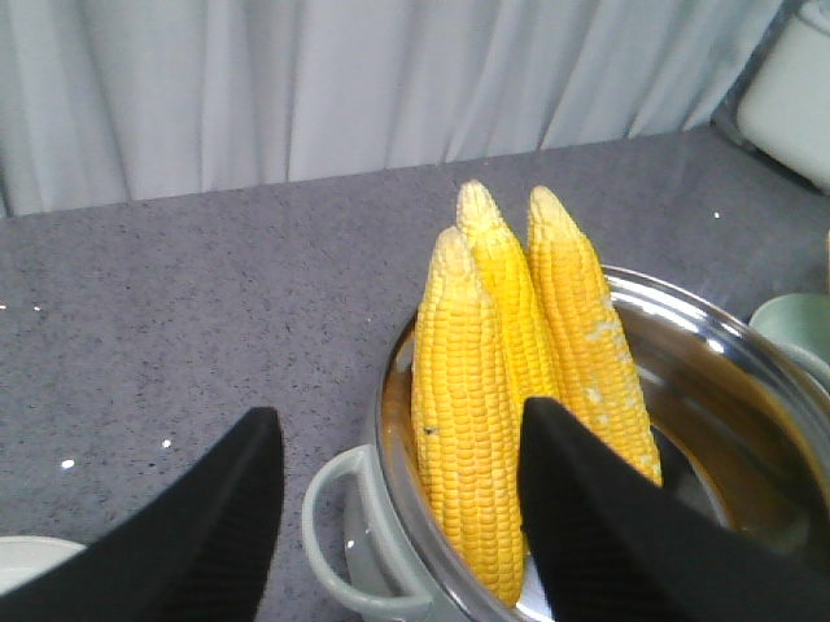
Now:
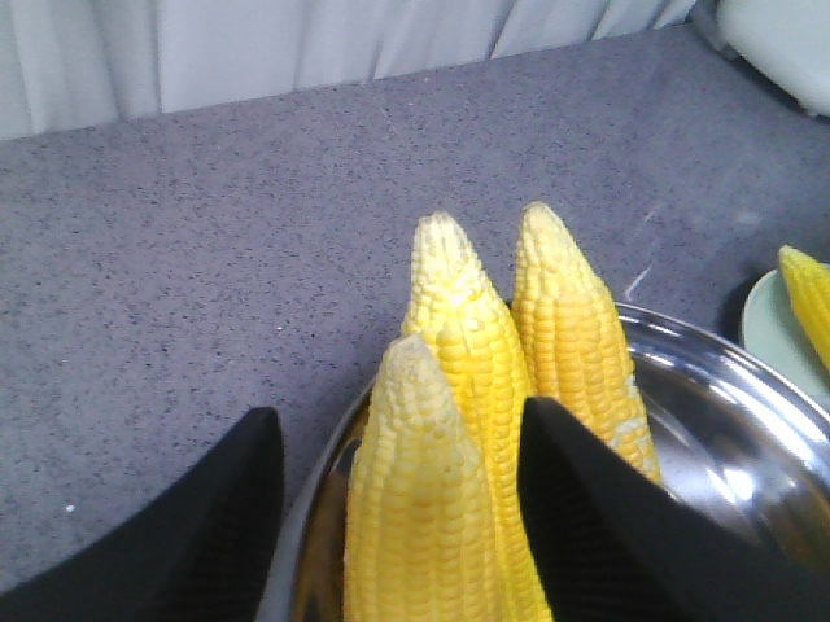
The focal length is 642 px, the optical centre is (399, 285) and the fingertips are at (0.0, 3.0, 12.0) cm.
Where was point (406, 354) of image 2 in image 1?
[448, 235]
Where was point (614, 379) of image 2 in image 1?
[593, 292]
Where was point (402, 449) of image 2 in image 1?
[446, 285]
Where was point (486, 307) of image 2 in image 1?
[502, 234]
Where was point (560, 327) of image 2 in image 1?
[555, 258]
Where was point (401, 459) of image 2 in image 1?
[445, 291]
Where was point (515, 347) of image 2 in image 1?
[521, 262]
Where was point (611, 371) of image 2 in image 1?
[591, 287]
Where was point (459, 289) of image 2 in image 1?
[485, 222]
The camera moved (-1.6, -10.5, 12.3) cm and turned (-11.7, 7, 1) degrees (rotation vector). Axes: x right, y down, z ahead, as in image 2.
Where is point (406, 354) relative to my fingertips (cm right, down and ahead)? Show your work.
Match in image 1: (448, 235)
Lens distortion: small
Corrected for the turn = (448, 235) rotated by (11.7, -7, -1) degrees = (367, 99)
Shift in y = 99 − 354 = -255 px
Pixels from centre = 99 − 285 = -186 px
Depth = (focal length × move down − pixels from centre × move ahead) ÷ shift = (642 × (-10.5) − (-186) × 12.3) ÷ (-255) = (-6741 − (-2287.8)) ÷ (-255) = -4453.2 ÷ (-255) = 17.5 cm
Right of the camera = (x − centre x) × depth ÷ focal length = (406 − 399) × 17.5 ÷ 642 = 0.2 cm
Down from the camera = (y − centre y) × depth ÷ focal length = (354 − 285) × 17.5 ÷ 642 = 1.9 cm
From the fingertips = (right, down, depth) − fingertips = (0.2, 1.9, 17.5) − (0.0, 3.0, 12.0) = (0.2, -1.1, 5.5) cm
Between the fingers? no
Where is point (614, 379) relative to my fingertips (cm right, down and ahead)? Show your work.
Match in image 1: (593, 292)
Lens distortion: small
Corrected for the turn = (593, 292) rotated by (11.7, -7, -1) degrees = (512, 158)
Shift in y = 158 − 379 = -221 px
Pixels from centre = 158 − 285 = -127 px
Depth = (focal length × move down − pixels from centre × move ahead) ÷ shift = (642 × (-10.5) − (-127) × 12.3) ÷ (-221) = (-6741 − (-1562.1)) ÷ (-221) = -5178.9 ÷ (-221) = 23.4 cm
Right of the camera = (x − centre x) × depth ÷ focal length = (614 − 399) × 23.4 ÷ 642 = 7.8 cm
Down from the camera = (y − centre y) × depth ÷ focal length = (379 − 285) × 23.4 ÷ 642 = 3.4 cm
From the fingertips = (right, down, depth) − fingertips = (7.8, 3.4, 23.4) − (0.0, 3.0, 12.0) = (7.8, 0.4, 11.4) cm
Between the fingers? no
